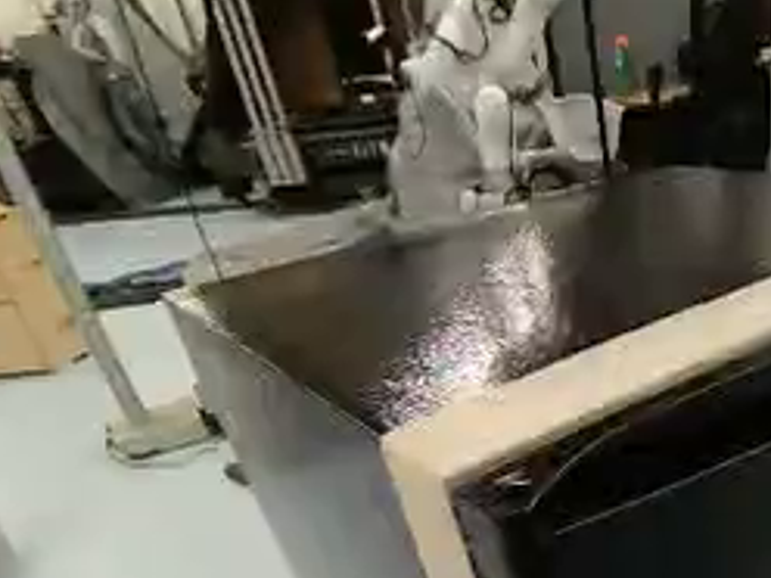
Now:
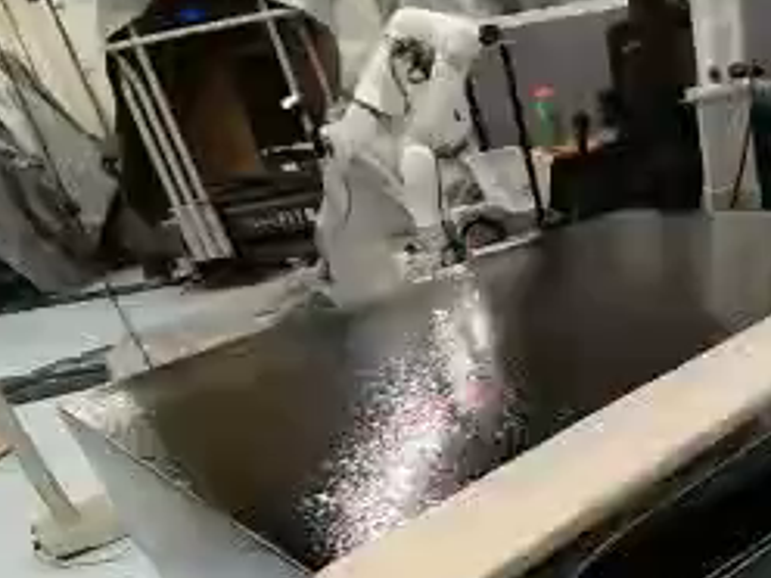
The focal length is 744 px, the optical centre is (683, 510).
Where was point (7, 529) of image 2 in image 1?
[83, 426]
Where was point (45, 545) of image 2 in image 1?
[118, 443]
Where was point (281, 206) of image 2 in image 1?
[357, 137]
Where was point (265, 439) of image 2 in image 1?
[344, 335]
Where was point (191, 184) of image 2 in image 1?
[272, 108]
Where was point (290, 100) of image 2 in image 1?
[374, 32]
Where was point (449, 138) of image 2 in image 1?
[524, 81]
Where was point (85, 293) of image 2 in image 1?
[165, 209]
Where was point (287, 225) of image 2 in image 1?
[361, 156]
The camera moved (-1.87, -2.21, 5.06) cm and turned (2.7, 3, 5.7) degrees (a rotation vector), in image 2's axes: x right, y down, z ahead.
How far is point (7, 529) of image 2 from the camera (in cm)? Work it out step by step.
In image 1: (83, 426)
Lens distortion: too large to triangulate
Depth by eye: about 237.4 cm
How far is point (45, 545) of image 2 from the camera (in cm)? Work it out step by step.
In image 1: (118, 443)
Lens distortion: too large to triangulate
Depth by eye: about 210.5 cm
